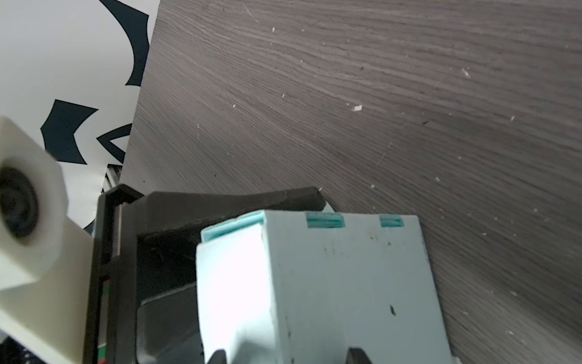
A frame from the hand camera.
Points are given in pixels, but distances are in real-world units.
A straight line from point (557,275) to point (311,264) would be 10 centimetres long.
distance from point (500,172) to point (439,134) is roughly 3 centimetres
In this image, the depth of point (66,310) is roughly 11 centimetres.
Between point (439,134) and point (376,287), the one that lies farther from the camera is point (439,134).
